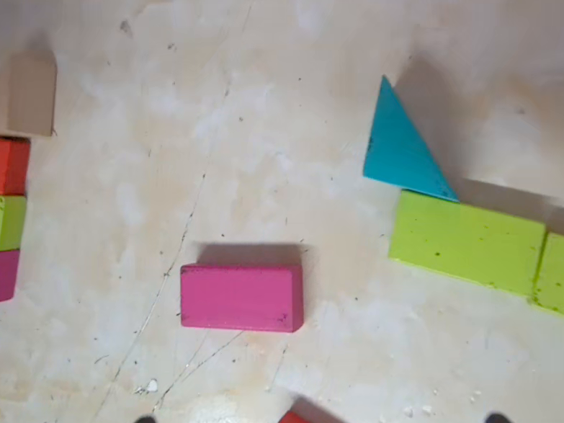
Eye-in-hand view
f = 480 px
What's the span of the skewed magenta brick near 231,297 along its longest direction? Measure in cm. A rough figure will do. Spell it out.
Six centimetres
